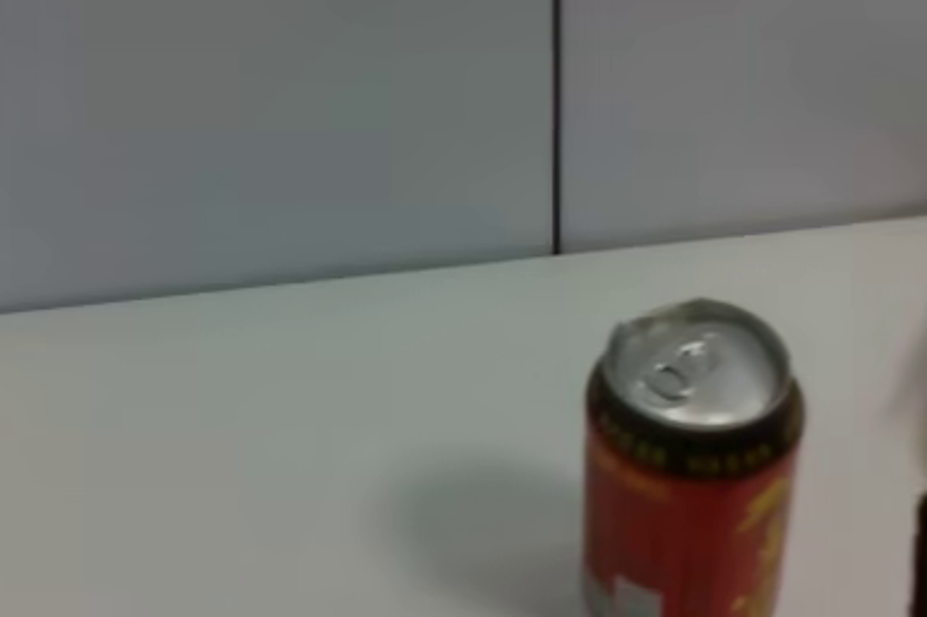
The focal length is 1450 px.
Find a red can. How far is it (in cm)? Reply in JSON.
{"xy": [692, 488], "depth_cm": 40.3}
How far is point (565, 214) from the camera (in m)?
0.62
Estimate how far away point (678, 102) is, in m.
0.59
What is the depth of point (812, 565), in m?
0.50
